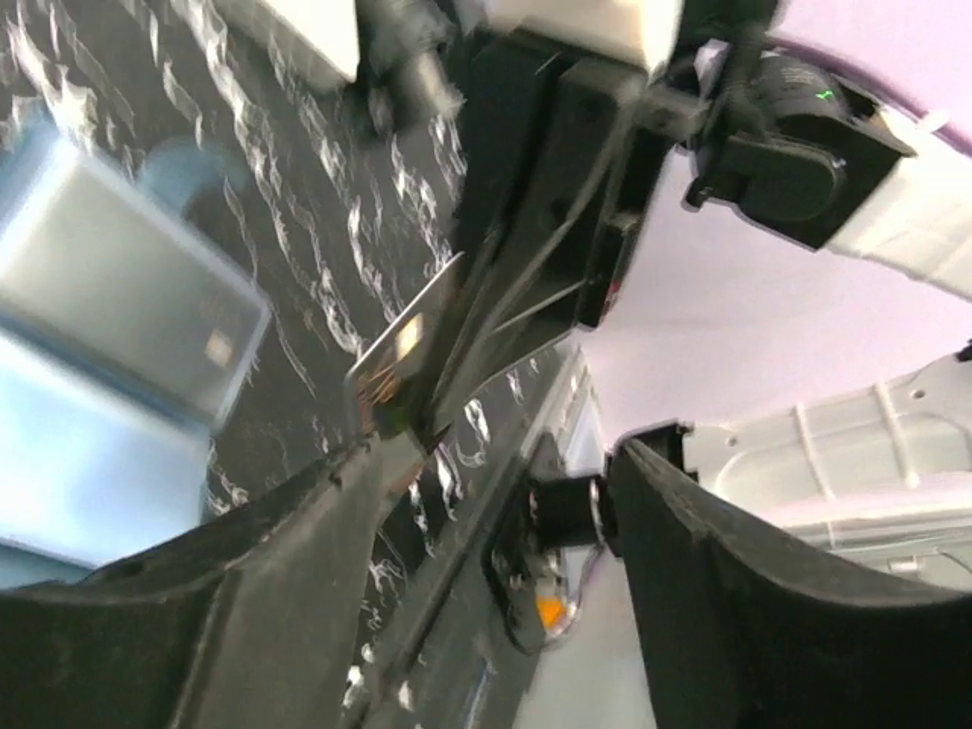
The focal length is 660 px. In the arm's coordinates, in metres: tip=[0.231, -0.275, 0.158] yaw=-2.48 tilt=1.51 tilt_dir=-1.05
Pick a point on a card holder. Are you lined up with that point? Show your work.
Card holder: at (44, 432)
Where the gripper would land, going straight down: (106, 519)
Error right in the image ≈ -0.024 m
Error up in the image ≈ 0.019 m
Image right, in the arm's axes = (cos(yaw), sin(yaw)) = (cos(-2.48), sin(-2.48)) = (-0.789, -0.614)
Image up, in the arm's axes = (-sin(yaw), cos(yaw)) = (0.614, -0.789)
Move = error right × image right + error up × image up = -0.024 × (-0.789, -0.614) + 0.019 × (0.614, -0.789) = (0.031, 0.000) m
New position = tip + move = (0.231, -0.275) + (0.031, 0.000) = (0.262, -0.275) m
Length of the move = √(0.031² + 0.000²) = 0.031 m
Lined up (within 0.02 m)? 0.031 ≥ 0.02, so no
